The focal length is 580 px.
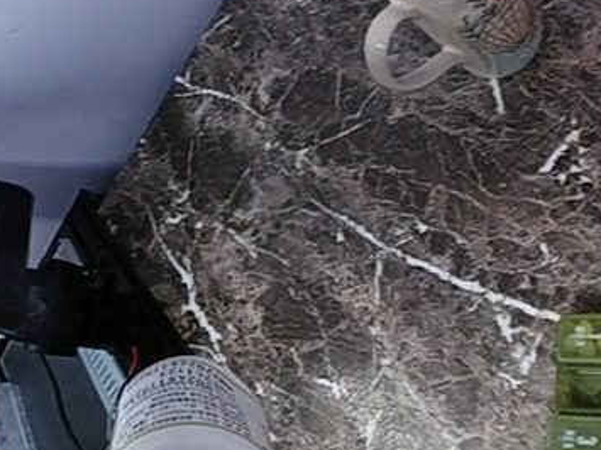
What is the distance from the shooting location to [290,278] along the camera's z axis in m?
0.480

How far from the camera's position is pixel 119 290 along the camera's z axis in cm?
58.5

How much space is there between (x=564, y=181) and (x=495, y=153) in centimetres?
5.6

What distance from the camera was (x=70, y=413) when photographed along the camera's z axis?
0.610 meters

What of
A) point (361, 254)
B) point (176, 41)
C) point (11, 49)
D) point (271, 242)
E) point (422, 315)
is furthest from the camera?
point (176, 41)

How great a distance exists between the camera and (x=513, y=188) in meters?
0.384

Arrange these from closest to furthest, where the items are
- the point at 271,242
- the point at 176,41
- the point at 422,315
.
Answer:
the point at 422,315
the point at 271,242
the point at 176,41

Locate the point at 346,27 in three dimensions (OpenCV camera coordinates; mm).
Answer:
(45, -177, 508)

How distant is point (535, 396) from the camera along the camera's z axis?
0.342 metres

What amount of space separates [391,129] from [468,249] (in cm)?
11.8

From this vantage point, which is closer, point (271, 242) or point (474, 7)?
point (474, 7)

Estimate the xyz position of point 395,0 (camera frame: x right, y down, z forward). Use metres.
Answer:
(0.059, -0.130, 0.324)

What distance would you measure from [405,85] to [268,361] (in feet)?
0.818

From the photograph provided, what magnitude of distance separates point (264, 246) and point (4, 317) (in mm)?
411

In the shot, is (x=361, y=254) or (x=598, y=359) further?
(x=361, y=254)

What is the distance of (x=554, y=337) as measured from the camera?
34.5 cm

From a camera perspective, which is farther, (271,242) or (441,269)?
(271,242)

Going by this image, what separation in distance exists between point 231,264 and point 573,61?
0.335m

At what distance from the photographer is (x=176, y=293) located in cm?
55.7

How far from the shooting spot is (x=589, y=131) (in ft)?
1.178

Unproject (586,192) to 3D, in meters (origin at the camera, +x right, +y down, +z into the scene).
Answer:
(0.189, -0.020, 0.353)

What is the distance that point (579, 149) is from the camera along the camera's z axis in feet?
1.184

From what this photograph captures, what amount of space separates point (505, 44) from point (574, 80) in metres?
0.059
